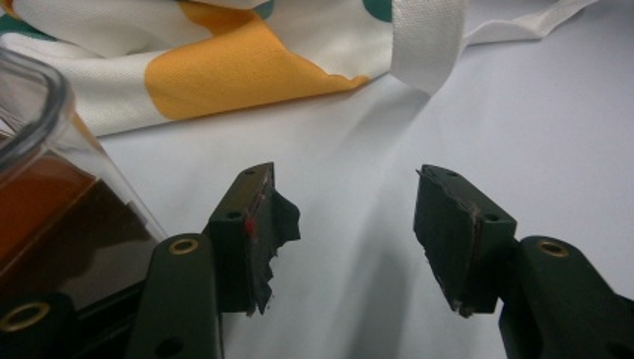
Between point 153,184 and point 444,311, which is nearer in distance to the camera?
point 444,311

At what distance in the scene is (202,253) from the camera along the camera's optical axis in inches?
2.43

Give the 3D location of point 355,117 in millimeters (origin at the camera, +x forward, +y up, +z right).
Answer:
(157, 30, 18)

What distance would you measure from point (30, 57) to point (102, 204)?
4.48 inches

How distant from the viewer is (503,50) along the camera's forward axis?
0.196m

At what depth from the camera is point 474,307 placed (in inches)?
2.91

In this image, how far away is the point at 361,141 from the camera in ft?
0.487

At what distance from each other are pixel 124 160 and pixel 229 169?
1.77 inches

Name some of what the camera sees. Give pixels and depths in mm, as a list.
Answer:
- tote bag (247, 75): 133 mm

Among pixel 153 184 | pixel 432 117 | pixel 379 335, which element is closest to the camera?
pixel 379 335

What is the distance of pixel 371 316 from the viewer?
106 millimetres

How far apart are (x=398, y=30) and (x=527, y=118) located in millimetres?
94

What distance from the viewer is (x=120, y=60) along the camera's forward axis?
128 millimetres

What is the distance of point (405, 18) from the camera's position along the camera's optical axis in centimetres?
11.1

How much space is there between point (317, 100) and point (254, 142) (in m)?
0.040

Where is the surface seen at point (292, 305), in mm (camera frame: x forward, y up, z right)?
(107, -41, -8)

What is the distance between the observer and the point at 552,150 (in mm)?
152

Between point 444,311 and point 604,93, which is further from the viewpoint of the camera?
point 604,93
